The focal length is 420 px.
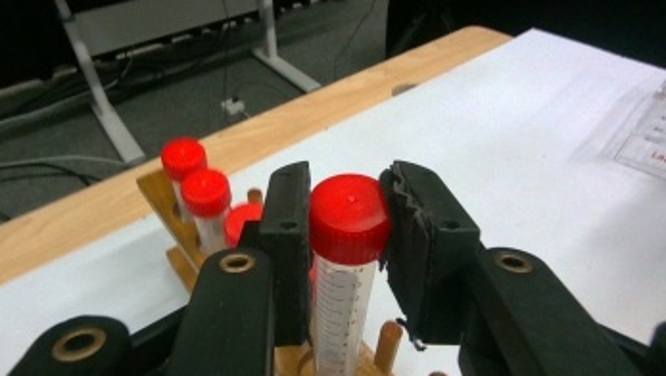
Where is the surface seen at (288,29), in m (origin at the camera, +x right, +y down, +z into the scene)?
(-0.237, -0.845, 2.206)

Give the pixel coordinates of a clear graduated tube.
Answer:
(344,307)

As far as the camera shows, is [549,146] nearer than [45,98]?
Yes

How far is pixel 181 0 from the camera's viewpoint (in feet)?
5.07

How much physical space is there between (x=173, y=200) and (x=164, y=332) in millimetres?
183

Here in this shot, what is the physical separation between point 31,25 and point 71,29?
1.730 ft

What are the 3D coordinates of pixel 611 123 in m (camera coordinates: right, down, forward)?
(0.291, -0.068, 0.450)

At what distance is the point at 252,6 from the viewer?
174.2 centimetres

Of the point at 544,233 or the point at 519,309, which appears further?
the point at 544,233

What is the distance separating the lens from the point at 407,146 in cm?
41.8

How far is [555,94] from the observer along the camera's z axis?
0.49m

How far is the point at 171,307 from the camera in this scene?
0.28 m

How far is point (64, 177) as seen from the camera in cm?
132.7

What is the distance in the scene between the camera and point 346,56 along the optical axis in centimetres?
194.0

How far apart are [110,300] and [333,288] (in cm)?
25.1

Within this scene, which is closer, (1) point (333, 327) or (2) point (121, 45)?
(1) point (333, 327)

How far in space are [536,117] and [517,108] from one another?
0.02 meters

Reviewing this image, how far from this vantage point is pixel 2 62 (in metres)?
1.63
